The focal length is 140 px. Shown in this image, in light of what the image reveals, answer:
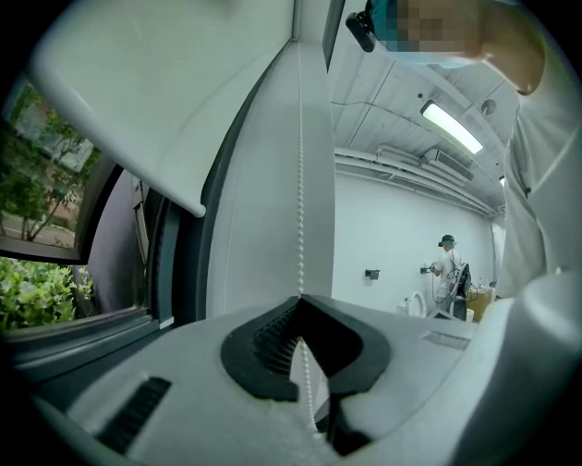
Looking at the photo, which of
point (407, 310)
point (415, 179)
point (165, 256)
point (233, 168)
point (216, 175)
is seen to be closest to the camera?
point (165, 256)

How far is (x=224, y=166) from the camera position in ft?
0.807

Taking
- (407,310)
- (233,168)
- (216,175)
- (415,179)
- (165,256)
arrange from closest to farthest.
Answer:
(165,256) → (216,175) → (233,168) → (407,310) → (415,179)

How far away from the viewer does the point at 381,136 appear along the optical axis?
1406 mm

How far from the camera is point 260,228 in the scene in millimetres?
246

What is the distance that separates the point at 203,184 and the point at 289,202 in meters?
0.162

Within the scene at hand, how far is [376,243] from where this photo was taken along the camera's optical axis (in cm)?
175.5

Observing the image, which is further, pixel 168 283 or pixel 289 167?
pixel 289 167

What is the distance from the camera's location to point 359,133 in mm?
1457

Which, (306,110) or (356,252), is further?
(356,252)

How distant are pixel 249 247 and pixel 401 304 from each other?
2.269 meters

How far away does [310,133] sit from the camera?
0.932 ft

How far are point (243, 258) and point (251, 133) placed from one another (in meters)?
0.282

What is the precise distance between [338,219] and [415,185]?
5.385ft

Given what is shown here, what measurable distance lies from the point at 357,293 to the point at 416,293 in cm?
86.4

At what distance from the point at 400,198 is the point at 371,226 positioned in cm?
79.7

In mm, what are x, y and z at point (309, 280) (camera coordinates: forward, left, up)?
(233, -33, -83)

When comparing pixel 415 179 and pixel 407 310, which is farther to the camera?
pixel 415 179

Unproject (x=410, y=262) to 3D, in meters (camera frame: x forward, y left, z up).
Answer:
(1.709, -1.818, -0.451)

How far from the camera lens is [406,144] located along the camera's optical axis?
1398mm

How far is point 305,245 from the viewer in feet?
0.797

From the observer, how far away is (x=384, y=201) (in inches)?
73.33

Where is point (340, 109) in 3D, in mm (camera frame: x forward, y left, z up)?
(1189, -546, 1374)
